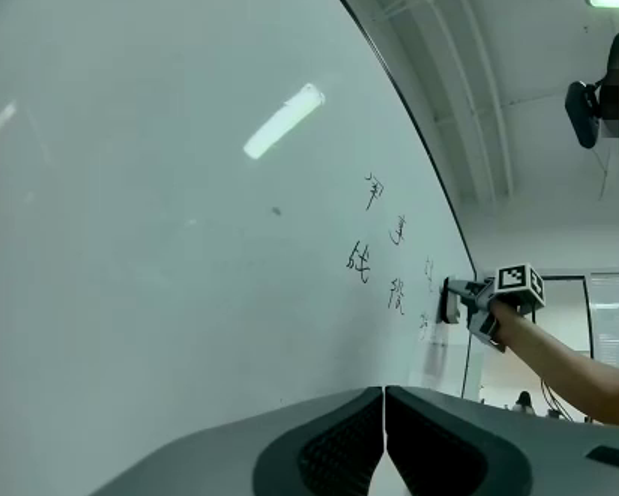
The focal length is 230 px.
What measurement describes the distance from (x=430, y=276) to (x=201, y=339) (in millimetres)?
406

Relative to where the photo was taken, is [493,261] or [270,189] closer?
[270,189]

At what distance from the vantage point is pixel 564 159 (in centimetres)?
132.1

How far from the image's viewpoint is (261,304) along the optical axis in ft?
0.574

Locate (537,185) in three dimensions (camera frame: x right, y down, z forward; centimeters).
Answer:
(246.3, -83.9, 171.3)

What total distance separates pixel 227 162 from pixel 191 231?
59 millimetres

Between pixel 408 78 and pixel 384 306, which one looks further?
pixel 408 78

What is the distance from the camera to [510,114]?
4.668ft

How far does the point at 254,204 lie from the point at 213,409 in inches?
5.95

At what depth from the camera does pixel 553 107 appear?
1.103 m

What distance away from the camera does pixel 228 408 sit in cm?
14.1

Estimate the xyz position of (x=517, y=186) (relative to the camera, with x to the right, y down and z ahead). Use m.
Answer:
(2.289, -0.813, 1.870)

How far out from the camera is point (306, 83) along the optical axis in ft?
0.786

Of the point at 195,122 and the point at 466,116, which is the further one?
the point at 466,116

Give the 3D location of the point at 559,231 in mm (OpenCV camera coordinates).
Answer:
(2325, -262, 1334)

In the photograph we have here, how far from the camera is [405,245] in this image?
13.44 inches

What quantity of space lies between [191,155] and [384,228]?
0.789 feet

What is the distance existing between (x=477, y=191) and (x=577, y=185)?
119.5 cm

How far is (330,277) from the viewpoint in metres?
0.225

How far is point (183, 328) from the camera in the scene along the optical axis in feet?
0.452

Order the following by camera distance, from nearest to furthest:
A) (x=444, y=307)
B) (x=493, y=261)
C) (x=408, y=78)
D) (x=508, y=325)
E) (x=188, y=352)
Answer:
1. (x=188, y=352)
2. (x=508, y=325)
3. (x=444, y=307)
4. (x=408, y=78)
5. (x=493, y=261)

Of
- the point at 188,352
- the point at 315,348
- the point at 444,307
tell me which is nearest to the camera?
the point at 188,352

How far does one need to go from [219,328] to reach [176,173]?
10.7 centimetres
